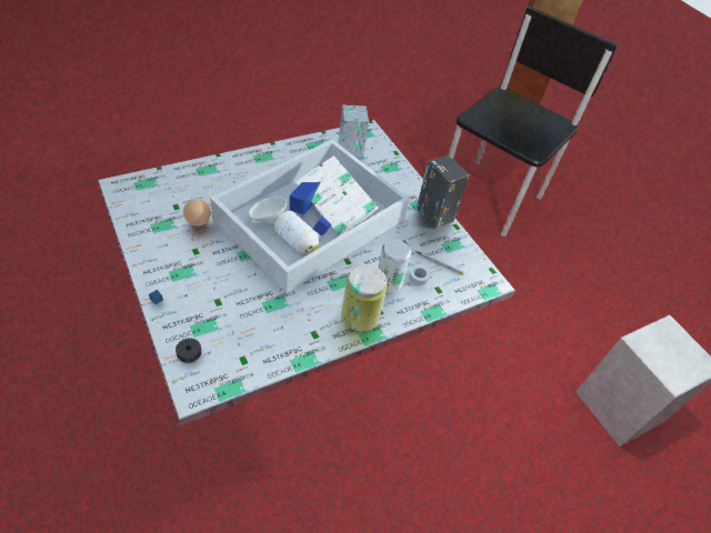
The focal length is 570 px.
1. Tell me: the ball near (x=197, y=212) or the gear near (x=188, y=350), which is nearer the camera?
the gear
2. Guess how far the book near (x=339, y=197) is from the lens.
Approximately 1.47 metres.
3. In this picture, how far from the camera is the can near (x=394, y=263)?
Roughly 1.28 metres.
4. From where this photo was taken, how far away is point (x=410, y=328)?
1.30 metres from the camera.
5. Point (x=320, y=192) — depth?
The depth is 1.47 metres.
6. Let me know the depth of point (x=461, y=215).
The depth is 2.82 metres.
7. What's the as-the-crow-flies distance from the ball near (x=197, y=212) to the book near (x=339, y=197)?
The distance is about 0.36 metres.
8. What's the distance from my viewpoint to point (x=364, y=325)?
That's 1.26 metres.
